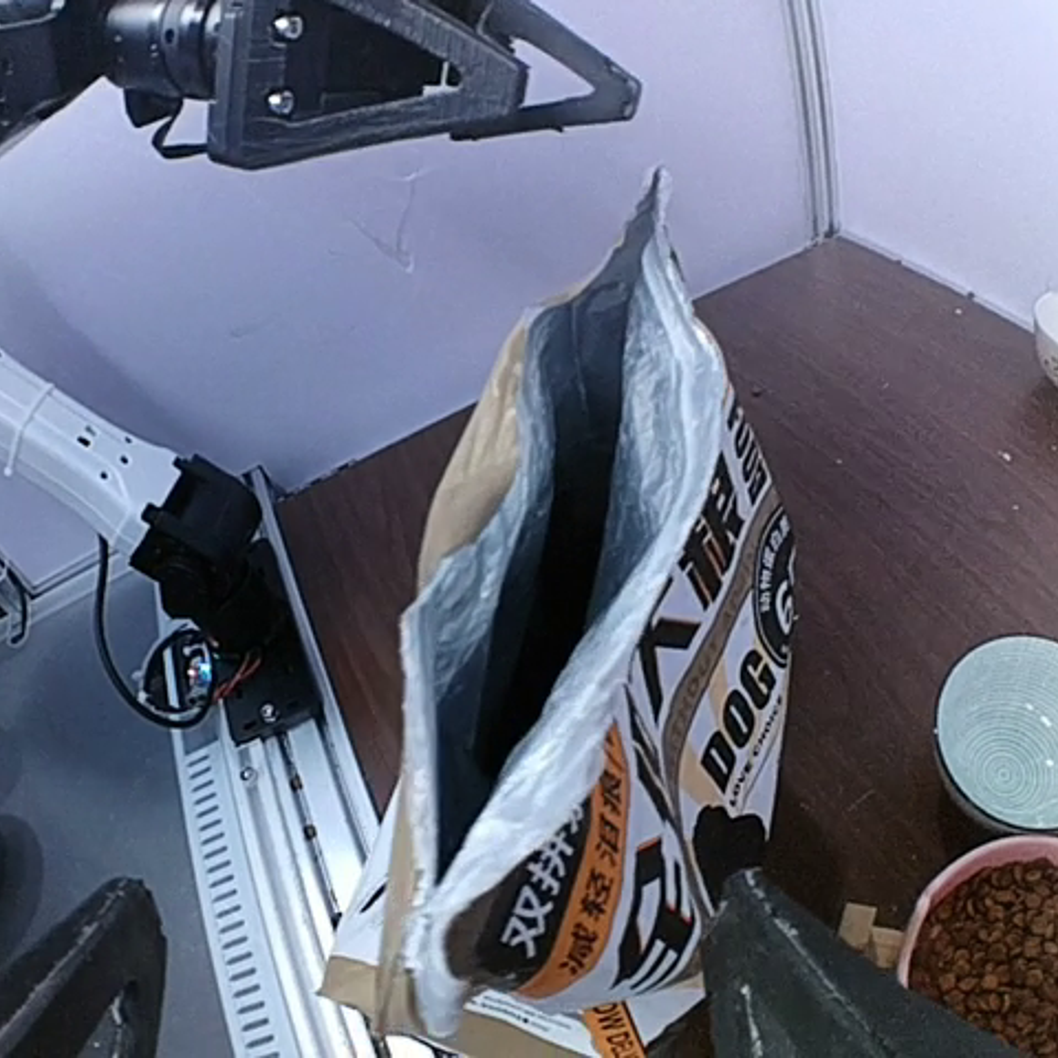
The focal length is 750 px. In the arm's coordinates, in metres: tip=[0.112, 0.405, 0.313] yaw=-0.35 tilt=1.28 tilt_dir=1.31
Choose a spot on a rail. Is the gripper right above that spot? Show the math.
Rail: pixel (256, 882)
Where the gripper would land: (433, 924)
Gap right in the picture: about -0.202 m
Gap up in the picture: about 0.137 m
Picture right, in the arm's axes = (cos(yaw), sin(yaw)) = (cos(-0.35), sin(-0.35)) = (0.939, -0.343)
Picture up, in the arm's axes = (-sin(yaw), cos(yaw)) = (0.343, 0.939)
Move = gap right * picture right + gap up * picture up = -0.202 * (0.939, -0.343) + 0.137 * (0.343, 0.939) = (-0.143, 0.198) m
New position = tip + move = (0.112, 0.405) + (-0.143, 0.198) = (-0.031, 0.603) m
Distance to move = sqrt((-0.143)^2 + 0.198^2) = 0.244 m
Lined up (within 0.02 m)? 0.244 >= 0.02, so no
